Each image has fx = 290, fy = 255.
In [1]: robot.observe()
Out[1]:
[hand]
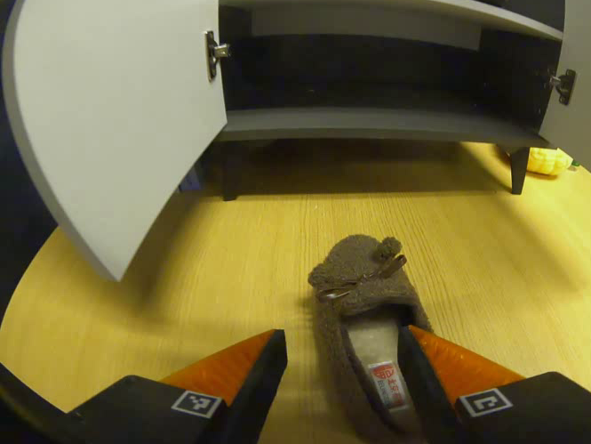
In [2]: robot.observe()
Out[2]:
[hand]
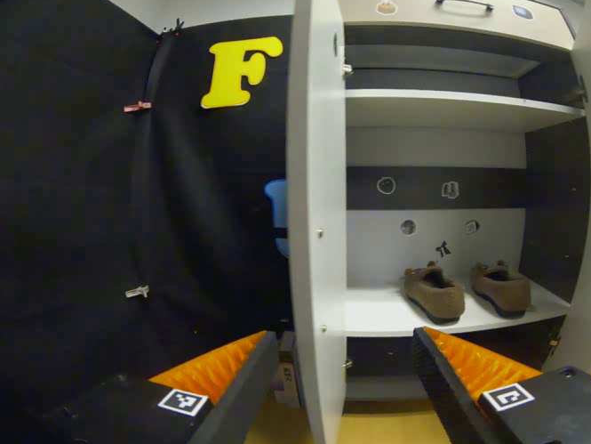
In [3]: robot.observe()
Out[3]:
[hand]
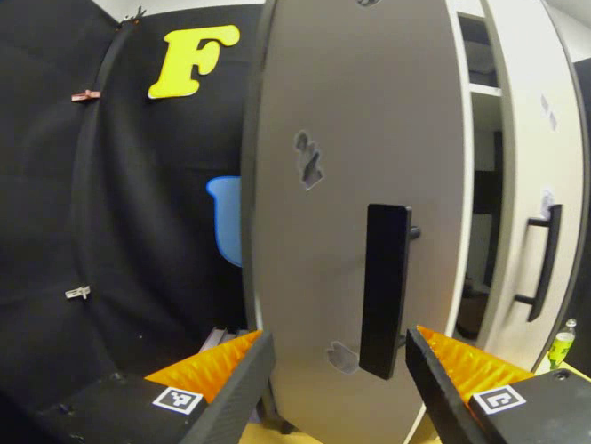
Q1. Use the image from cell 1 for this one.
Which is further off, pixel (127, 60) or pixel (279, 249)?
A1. pixel (279, 249)

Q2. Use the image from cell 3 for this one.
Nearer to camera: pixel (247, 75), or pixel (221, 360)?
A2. pixel (221, 360)

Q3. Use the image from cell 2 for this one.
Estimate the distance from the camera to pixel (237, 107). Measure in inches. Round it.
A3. 36

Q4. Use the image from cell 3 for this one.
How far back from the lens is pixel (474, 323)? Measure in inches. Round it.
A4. 13

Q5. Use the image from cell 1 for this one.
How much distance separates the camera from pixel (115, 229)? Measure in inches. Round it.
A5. 6

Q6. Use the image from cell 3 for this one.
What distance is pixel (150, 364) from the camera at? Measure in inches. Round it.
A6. 34

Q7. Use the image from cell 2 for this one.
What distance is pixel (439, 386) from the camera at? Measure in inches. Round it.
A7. 4

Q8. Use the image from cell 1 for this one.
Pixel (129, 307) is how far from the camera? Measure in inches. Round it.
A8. 11

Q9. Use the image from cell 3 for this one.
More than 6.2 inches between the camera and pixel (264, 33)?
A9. Yes

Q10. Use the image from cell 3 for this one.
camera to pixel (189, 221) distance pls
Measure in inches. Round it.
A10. 34

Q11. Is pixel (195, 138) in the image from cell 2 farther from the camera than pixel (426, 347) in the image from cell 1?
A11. Yes

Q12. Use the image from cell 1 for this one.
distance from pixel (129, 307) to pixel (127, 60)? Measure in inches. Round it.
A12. 11

